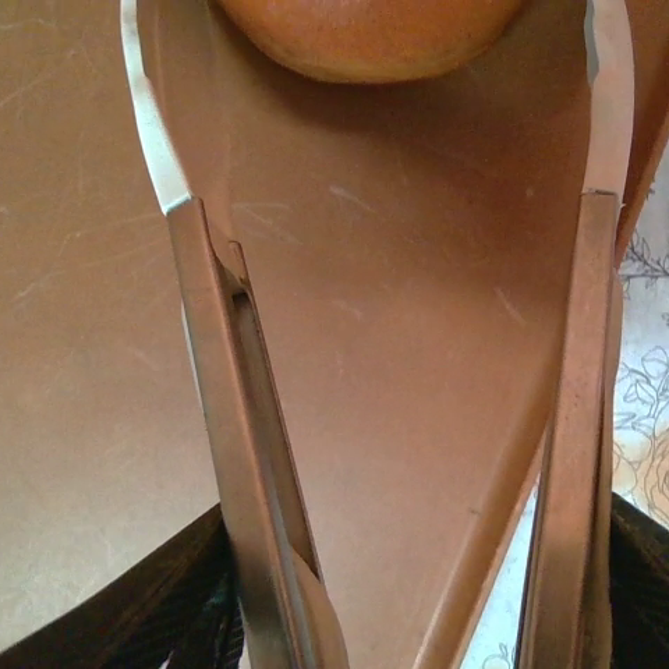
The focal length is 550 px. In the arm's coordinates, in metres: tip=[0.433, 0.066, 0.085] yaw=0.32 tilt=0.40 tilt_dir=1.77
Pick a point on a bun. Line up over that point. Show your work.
Bun: at (331, 41)
Going straight down, the gripper lands at: (403, 430)
Gap right in the picture ≈ -0.016 m
Gap up in the picture ≈ 0.099 m
Picture right, in the arm's axes = (cos(yaw), sin(yaw)) = (cos(0.32), sin(0.32)) = (0.949, 0.315)
Picture up, in the arm's axes = (-sin(yaw), cos(yaw)) = (-0.315, 0.949)
Move = gap right × picture right + gap up × picture up = -0.016 × (0.949, 0.315) + 0.099 × (-0.315, 0.949) = (-0.046, 0.089) m
Target = tip + move = (0.433, 0.066) + (-0.046, 0.089) = (0.387, 0.155) m
Distance to move = √((-0.046)² + 0.089²) = 0.100 m
Lined up to begin with (within 0.02 m)? 0.100 ≥ 0.02, so no
